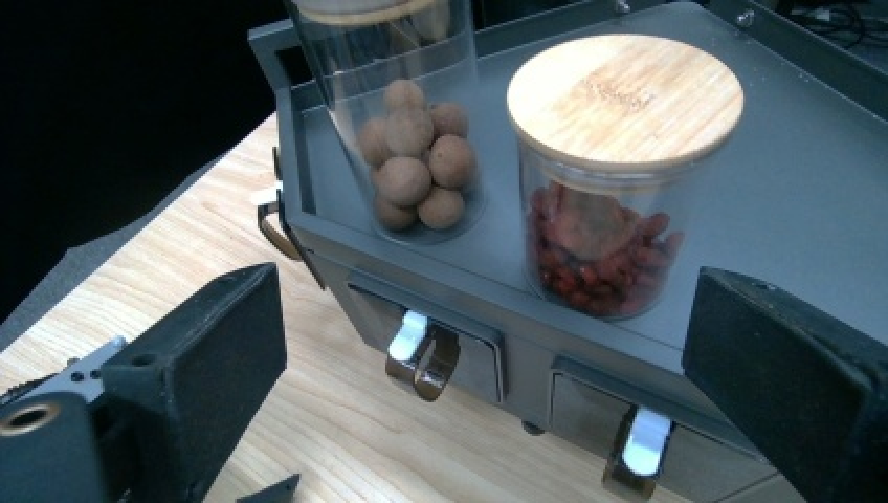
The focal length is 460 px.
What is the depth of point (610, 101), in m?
0.135
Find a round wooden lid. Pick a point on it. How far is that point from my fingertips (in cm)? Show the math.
Where the fingertips would meet: pixel (479, 277), depth ≈ 11.2 cm
Round wooden lid: pixel (625, 99), depth ≈ 13.5 cm
Forward = object depth - fingertip depth = 13.5 - 11.2 = 2.3 cm
Right of the fingertips ≈ 4.5 cm
Down from the fingertips ≈ -5.2 cm
Distance = √(forward² + right² + down²) = √(2.3² + 4.5² + (-5.2)²) = 7.3 cm
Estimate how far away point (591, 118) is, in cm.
13.1
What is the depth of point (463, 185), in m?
0.209
